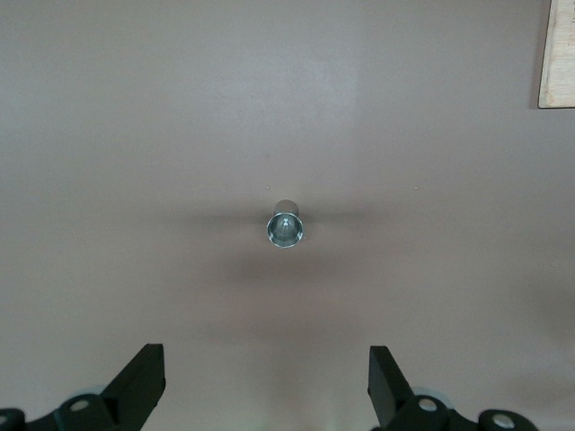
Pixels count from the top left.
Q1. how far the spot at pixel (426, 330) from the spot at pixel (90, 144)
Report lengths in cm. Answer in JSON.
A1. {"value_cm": 64.8}

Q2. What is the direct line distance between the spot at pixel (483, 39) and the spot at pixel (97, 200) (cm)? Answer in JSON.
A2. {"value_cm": 64.3}

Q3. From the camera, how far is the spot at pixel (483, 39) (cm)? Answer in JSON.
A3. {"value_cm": 50.8}

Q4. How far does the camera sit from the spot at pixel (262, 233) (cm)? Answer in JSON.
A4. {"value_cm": 57.7}

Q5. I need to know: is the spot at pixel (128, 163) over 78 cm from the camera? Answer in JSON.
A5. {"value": false}

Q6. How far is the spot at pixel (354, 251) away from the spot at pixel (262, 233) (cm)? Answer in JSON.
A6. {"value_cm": 15.7}

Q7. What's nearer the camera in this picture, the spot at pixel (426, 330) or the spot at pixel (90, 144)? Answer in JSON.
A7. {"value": "spot at pixel (90, 144)"}

